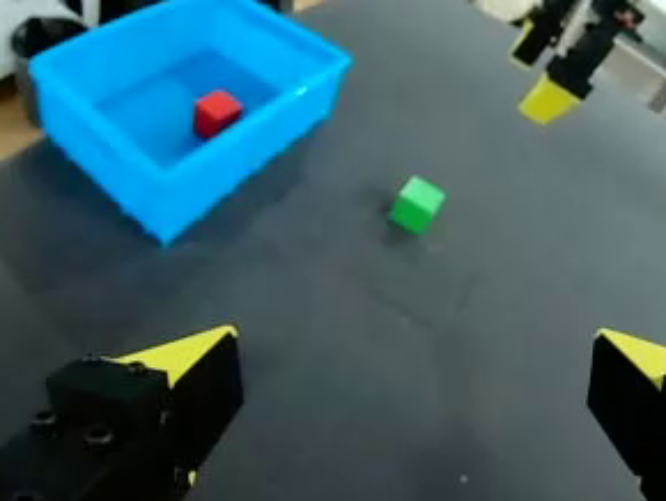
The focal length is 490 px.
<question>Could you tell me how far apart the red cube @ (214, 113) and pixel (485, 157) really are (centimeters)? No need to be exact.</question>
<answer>Approx. 29 cm.</answer>
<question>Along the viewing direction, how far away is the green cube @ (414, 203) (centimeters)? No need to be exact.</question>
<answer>Approx. 38 cm.</answer>
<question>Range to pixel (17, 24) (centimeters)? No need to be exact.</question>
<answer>Approx. 112 cm.</answer>
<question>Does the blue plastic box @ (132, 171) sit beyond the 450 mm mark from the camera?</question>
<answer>No.</answer>
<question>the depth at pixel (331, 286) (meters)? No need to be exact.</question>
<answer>Approx. 0.34 m.</answer>
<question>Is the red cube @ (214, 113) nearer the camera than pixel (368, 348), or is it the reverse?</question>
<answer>Pixel (368, 348).</answer>
